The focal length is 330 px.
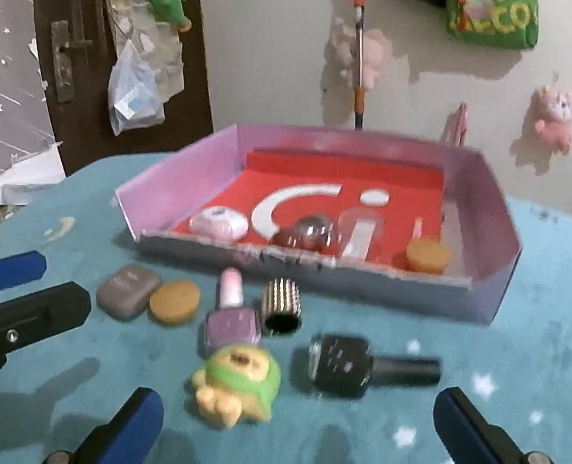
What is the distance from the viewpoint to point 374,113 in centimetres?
122.2

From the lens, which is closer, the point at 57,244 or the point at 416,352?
the point at 416,352

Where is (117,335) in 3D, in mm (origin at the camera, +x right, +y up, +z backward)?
(-126, -71, -215)

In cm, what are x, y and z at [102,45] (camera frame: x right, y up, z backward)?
(-57.3, 62.7, -82.2)

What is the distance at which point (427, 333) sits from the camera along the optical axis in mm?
199

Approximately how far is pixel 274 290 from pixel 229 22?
1404mm

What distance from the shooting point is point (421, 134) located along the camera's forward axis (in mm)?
1188

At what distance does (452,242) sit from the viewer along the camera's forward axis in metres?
0.292

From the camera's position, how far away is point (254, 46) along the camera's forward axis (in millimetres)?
1245

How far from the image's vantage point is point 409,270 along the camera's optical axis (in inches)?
9.84

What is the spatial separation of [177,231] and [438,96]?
3.751 feet

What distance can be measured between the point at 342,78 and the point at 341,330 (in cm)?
121.2

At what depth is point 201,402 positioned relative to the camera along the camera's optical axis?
13.6 centimetres

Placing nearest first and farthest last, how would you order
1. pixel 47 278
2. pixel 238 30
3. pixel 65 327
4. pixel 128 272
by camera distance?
pixel 65 327
pixel 128 272
pixel 47 278
pixel 238 30

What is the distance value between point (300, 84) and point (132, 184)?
3.777 ft

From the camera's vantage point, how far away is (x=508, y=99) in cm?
97.1

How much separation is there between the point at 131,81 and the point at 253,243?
35.02 inches

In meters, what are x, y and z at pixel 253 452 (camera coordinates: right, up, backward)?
(-0.017, -0.109, -0.139)

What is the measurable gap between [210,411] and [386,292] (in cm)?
13.6

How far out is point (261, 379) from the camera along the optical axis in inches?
5.82

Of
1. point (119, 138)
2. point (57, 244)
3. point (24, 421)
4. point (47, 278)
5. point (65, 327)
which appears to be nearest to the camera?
point (65, 327)

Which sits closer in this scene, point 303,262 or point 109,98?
point 303,262

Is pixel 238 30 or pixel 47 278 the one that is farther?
pixel 238 30
